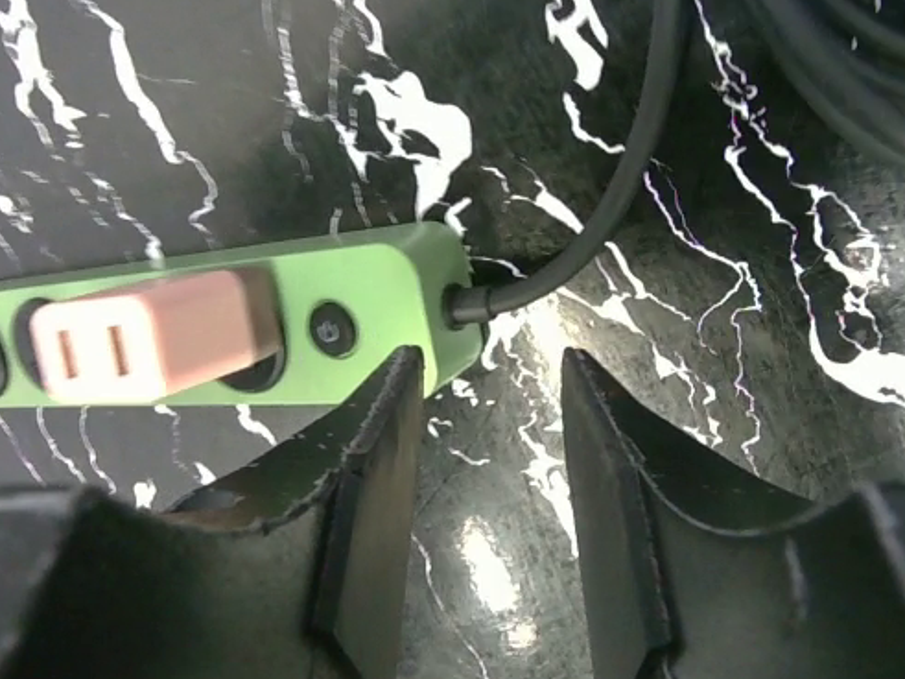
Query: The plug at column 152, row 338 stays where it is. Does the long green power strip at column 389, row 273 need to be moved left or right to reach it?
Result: left
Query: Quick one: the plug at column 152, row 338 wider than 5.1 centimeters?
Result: Nope
